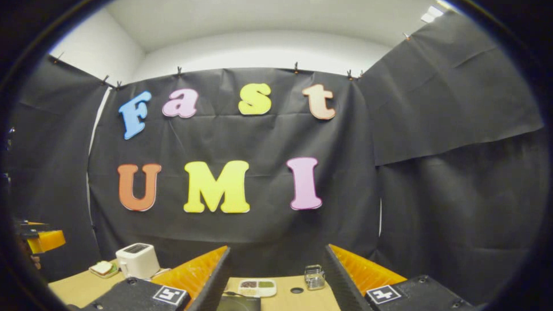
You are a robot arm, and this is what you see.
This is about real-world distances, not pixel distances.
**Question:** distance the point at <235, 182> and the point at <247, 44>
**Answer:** About 60.8 inches.

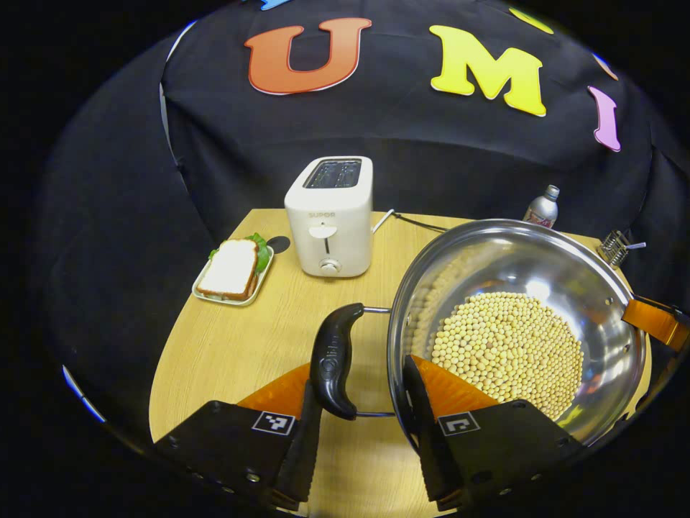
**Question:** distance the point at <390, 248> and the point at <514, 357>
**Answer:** About 12.6 inches.

